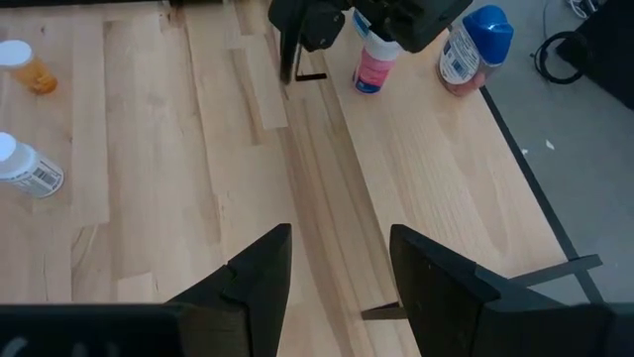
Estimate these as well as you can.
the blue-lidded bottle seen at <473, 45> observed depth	0.36 m
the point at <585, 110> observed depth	1.78 m
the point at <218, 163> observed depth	0.48 m
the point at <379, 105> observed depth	0.39 m
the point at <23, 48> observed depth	0.43 m
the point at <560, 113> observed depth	1.74 m
